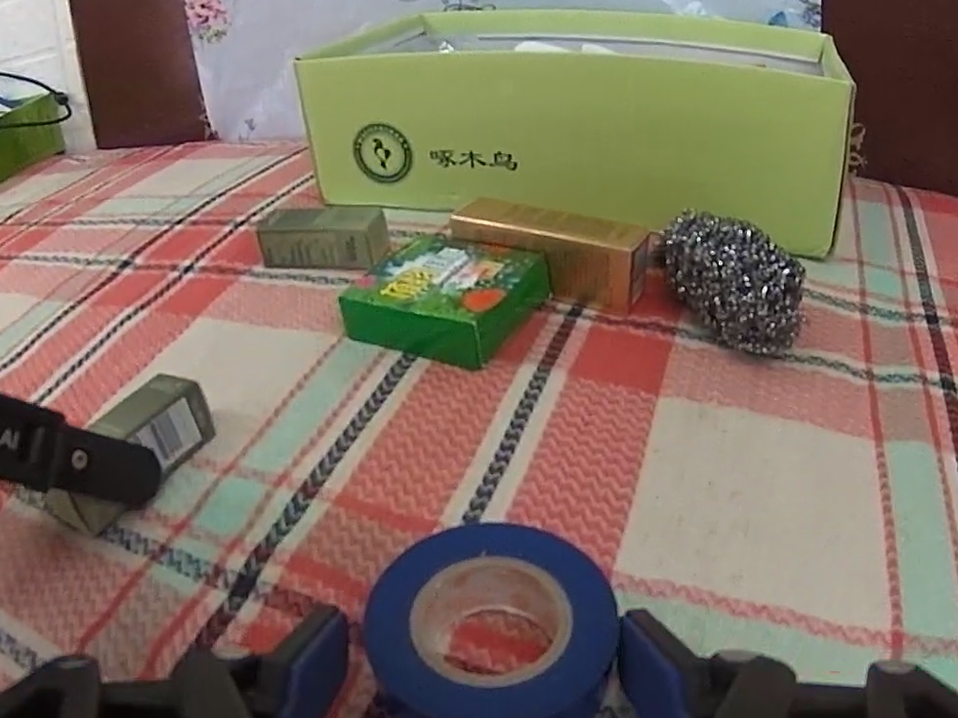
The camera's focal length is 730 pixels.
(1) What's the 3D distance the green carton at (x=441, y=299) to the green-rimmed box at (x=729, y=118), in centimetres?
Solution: Around 15.4 cm.
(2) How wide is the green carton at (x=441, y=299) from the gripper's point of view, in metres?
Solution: 0.068 m or so.
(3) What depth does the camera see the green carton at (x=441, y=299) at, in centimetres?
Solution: About 26.4 cm from the camera.
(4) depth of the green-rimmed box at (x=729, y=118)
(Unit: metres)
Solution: It's 0.283 m away.
